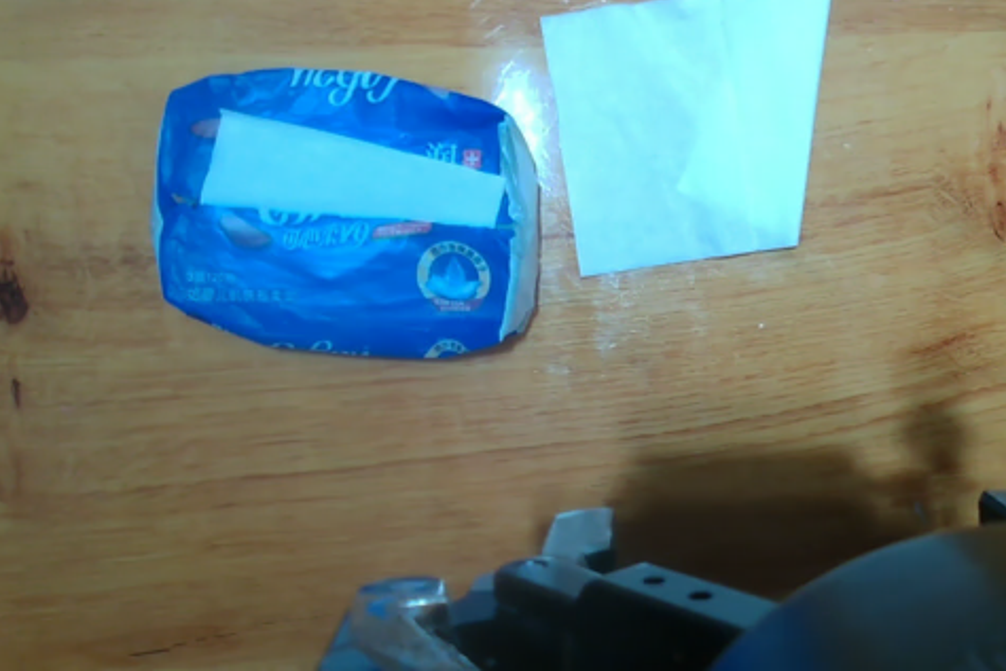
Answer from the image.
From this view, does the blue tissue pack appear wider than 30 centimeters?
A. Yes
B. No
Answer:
B
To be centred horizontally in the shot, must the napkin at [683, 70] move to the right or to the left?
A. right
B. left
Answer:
B
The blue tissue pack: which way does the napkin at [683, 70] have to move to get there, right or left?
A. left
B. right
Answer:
A
